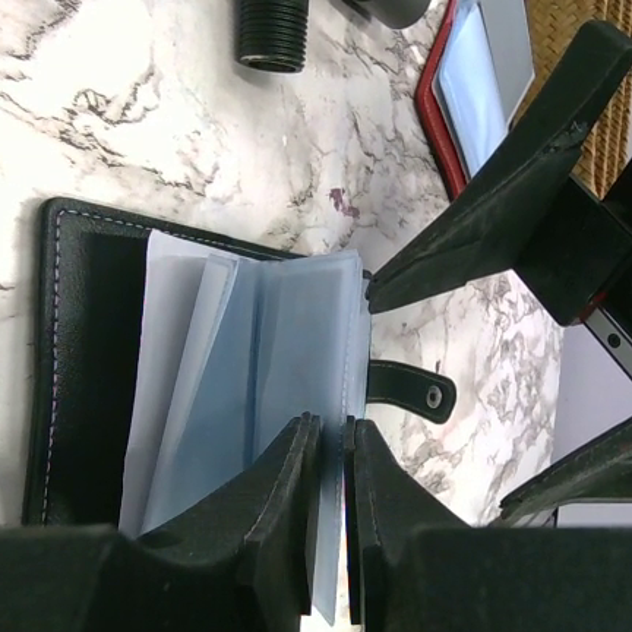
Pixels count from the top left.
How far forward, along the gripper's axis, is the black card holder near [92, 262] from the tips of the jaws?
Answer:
approximately 0.023 m
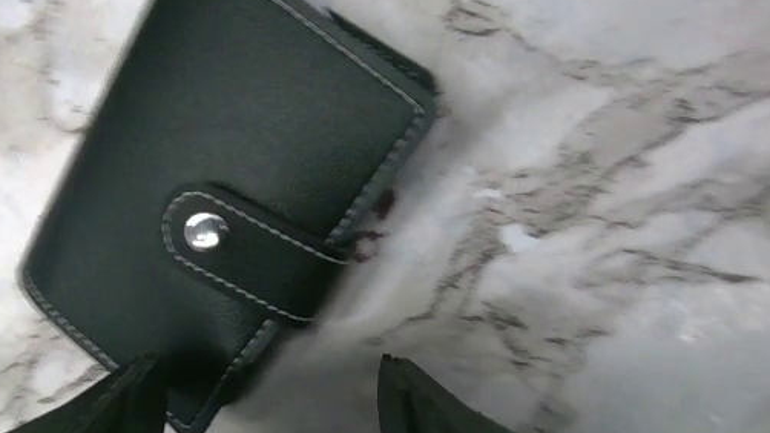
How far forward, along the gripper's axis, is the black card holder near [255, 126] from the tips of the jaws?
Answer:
approximately 0.033 m
